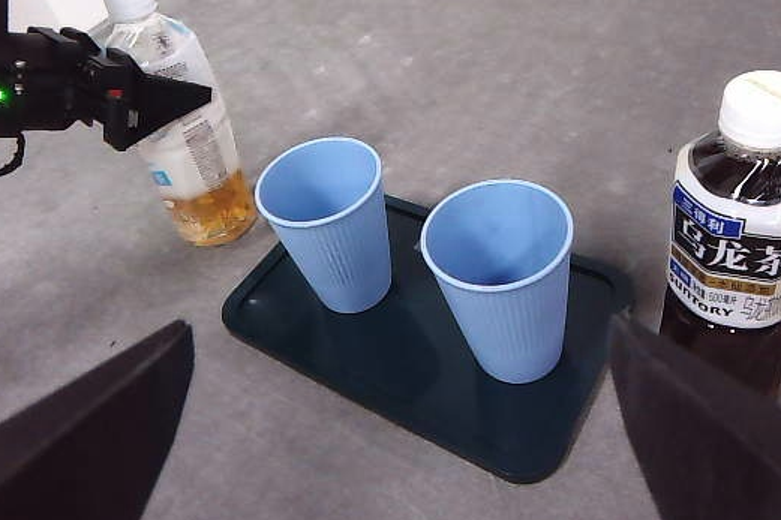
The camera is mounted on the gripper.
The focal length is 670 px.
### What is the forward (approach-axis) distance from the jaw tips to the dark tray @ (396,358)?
approx. 26.8 centimeters

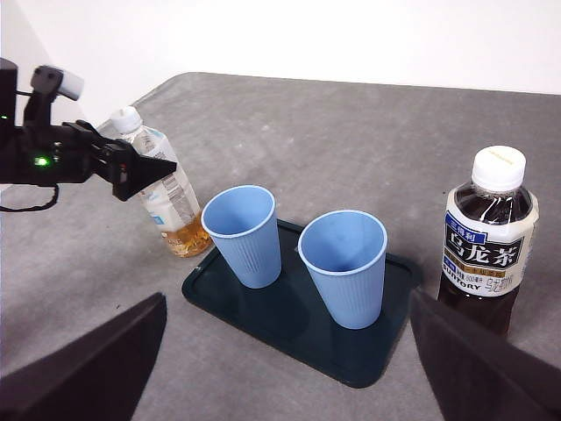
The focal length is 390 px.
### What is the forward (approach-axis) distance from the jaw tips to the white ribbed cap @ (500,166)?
approx. 14.8 centimeters

